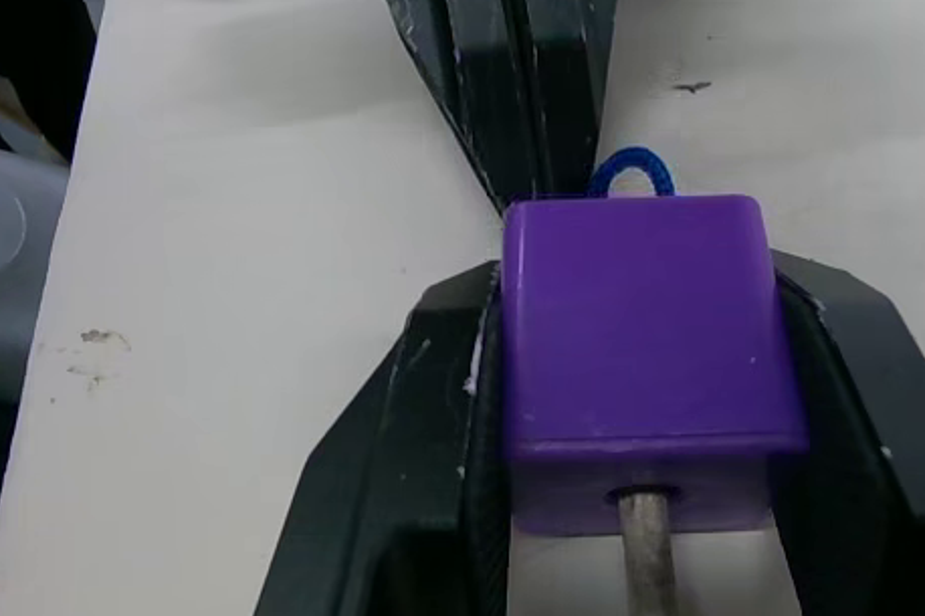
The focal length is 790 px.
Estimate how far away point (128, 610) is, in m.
0.093
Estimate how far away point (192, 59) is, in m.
0.141
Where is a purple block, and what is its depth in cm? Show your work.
Position in the image: (643, 324)
Endpoints: (648, 199), (656, 486)
Size in pixels = √((656 − 648)² + (486 − 199)²) = 287 px
True size ≈ 3.0 cm
Distance = focal length × true size ÷ size in pixels = 790 × 3.0 ÷ 287 = 8.3 cm
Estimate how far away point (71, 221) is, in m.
0.123
